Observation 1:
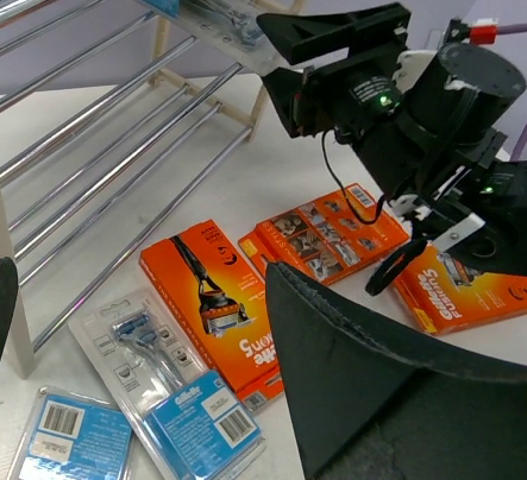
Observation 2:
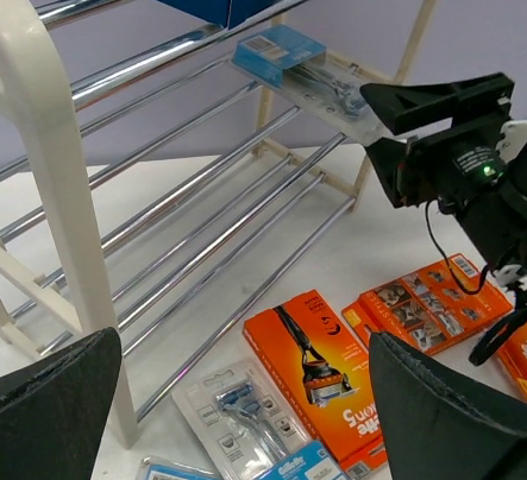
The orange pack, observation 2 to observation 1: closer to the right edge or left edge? Left edge.
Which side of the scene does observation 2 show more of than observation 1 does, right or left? Left.
